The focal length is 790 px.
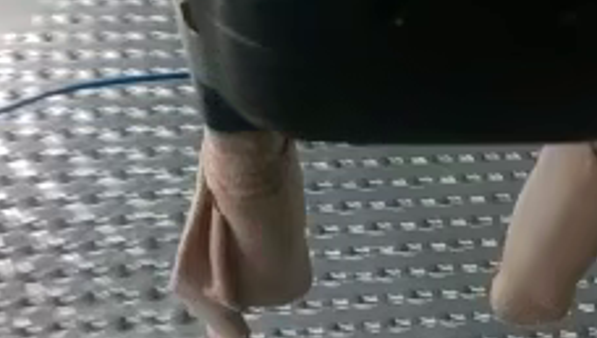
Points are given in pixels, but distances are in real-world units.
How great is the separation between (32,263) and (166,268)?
0.062 meters

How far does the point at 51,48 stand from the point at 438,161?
0.752 ft

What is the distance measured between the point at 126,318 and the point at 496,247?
0.628 feet

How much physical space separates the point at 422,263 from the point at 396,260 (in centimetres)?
1.4

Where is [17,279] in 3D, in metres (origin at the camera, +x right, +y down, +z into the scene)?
(-0.131, 0.052, 0.384)

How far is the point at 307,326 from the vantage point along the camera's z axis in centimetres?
38.0

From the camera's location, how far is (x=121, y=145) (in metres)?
0.435

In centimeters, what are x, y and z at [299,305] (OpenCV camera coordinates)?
(0.1, 6.7, 38.7)

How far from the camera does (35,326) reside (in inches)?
14.59

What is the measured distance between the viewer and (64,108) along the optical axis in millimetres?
447

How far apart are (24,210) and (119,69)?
0.341 feet

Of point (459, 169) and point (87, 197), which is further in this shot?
point (459, 169)

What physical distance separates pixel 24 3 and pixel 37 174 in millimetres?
125

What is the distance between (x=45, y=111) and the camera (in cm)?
44.5

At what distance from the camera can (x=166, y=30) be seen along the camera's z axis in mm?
488

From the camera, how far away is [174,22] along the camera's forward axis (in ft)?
1.614

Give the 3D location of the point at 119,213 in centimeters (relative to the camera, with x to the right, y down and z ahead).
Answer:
(-9.0, 2.3, 41.0)

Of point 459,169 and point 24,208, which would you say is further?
point 459,169

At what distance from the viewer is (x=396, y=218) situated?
0.423m

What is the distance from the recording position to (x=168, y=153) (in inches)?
17.10
